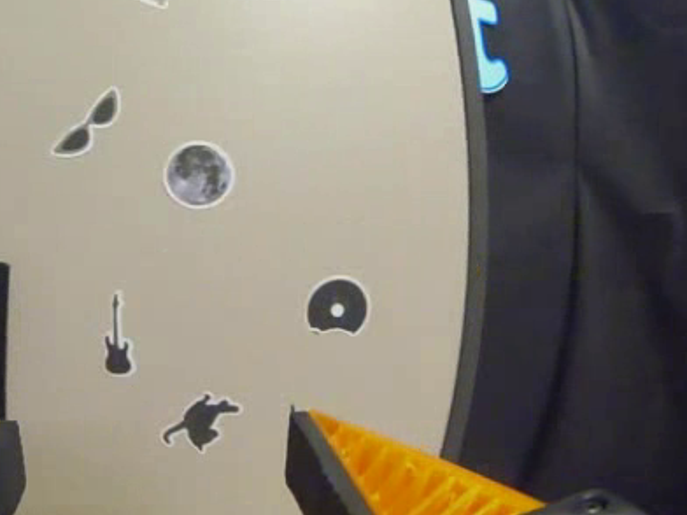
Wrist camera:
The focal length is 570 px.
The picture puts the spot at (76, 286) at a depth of 33.1cm.
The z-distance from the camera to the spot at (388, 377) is 39.2cm.
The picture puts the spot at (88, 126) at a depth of 33.1cm.
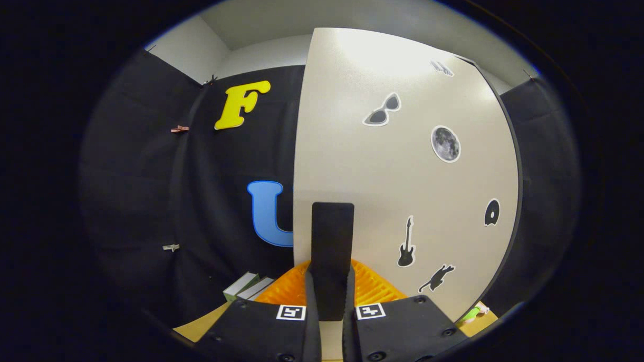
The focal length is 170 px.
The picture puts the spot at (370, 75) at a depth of 17.5cm.
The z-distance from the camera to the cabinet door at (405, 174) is 16.6cm.
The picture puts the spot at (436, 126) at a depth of 17.0cm.
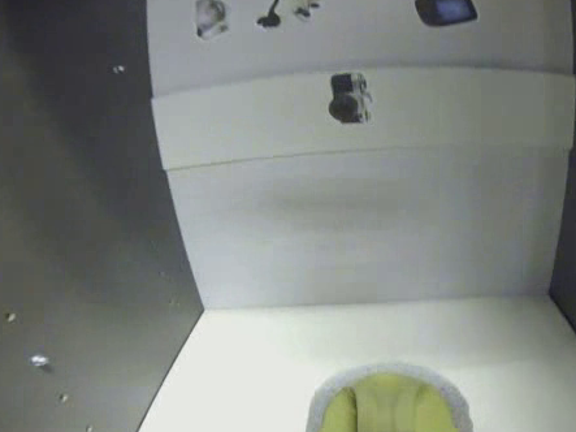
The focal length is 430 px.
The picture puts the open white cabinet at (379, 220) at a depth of 32.3cm.
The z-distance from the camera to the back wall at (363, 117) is 29.2cm.
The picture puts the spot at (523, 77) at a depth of 25.6cm.
